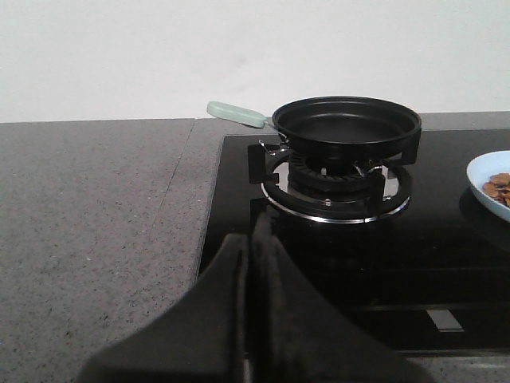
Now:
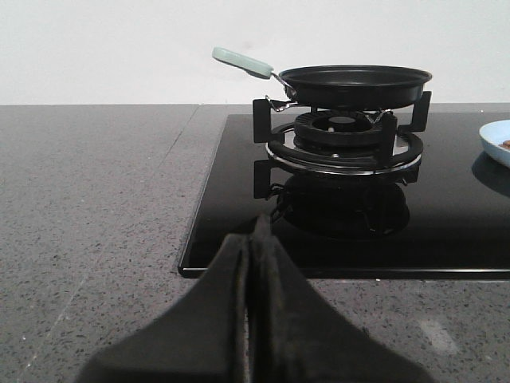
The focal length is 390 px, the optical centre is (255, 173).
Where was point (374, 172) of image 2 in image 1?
[364, 220]
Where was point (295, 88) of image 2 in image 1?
[288, 138]
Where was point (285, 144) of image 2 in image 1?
[279, 184]
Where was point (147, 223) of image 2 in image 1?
[149, 290]
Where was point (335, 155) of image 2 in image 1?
[328, 201]
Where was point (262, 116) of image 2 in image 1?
[257, 160]
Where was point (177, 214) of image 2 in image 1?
[177, 276]
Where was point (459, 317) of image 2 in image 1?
out of view
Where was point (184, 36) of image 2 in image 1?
[178, 53]
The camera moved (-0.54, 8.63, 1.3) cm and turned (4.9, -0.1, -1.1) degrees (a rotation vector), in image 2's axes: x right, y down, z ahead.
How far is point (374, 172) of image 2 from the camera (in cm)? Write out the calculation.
Same point in image 1: (364, 220)
Lens distortion: small
Without the rotation = (364, 220) rotated by (-4.9, 0.1, 1.1) degrees = (365, 256)
Disparity in y = 256 - 172 = 84 px
Pixels from centre = 256 - 173 = 83 px
Depth = (focal length * move down - pixels from centre * move ahead) / disparity = (390 * 8.63 - 83 * 1.3) / 84 = (3365.7 - 107.9) / 84 = 3257.8 / 84 = 38.8 cm
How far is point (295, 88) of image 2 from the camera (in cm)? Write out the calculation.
Same point in image 1: (288, 138)
Lens distortion: small
Without the rotation = (288, 138) rotated by (-4.9, 0.1, 1.1) degrees = (289, 172)
Disparity in y = 172 - 88 = 84 px
Pixels from centre = 172 - 173 = -1 px
Depth = (focal length * move down - pixels from centre * move ahead) / disparity = (390 * 8.63 - (-1) * 1.3) / 84 = (3365.7 - (-1.3)) / 84 = 3367 / 84 = 40.1 cm
